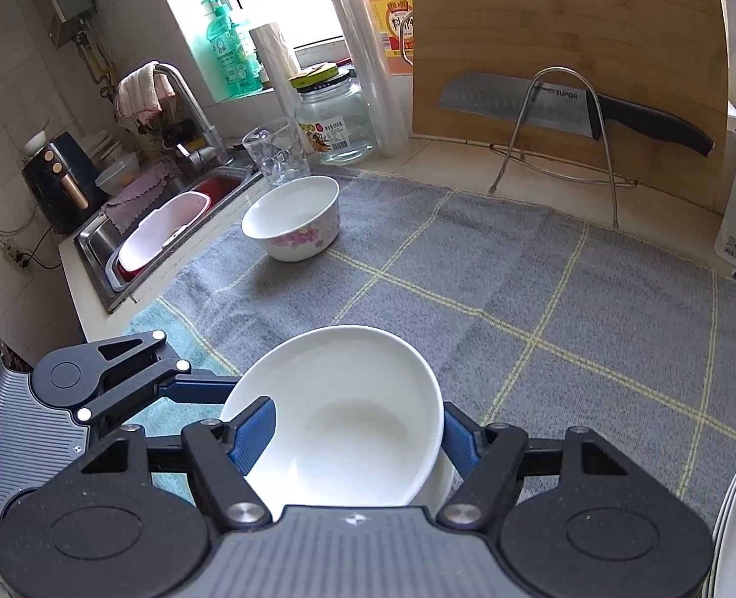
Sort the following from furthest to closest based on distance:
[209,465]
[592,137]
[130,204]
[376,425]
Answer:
[130,204], [592,137], [376,425], [209,465]

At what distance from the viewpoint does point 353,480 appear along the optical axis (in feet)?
0.455

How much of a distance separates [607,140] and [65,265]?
1.080m

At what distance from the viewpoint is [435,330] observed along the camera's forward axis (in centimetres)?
27.6

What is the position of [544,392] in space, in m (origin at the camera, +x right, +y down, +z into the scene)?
(0.118, 0.060, 0.217)

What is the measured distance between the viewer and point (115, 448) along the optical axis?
0.229 feet

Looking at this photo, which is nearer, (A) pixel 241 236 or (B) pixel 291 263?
(B) pixel 291 263

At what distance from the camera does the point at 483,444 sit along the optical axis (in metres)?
0.091

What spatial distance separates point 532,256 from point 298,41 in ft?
2.399

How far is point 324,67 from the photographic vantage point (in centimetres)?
44.9

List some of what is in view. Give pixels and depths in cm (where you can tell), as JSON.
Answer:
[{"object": "sink", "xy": [160, 230], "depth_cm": 65.8}, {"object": "glass jar", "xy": [336, 116]}, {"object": "top bowl", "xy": [348, 417], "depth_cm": 16.1}]

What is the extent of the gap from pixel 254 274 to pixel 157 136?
932mm

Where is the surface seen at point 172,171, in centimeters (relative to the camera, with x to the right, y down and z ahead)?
(-58.6, -39.4, 95.0)

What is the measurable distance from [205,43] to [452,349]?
887 millimetres

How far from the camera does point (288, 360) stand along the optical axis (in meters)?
0.166

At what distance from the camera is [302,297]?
0.334 metres

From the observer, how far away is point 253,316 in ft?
1.111
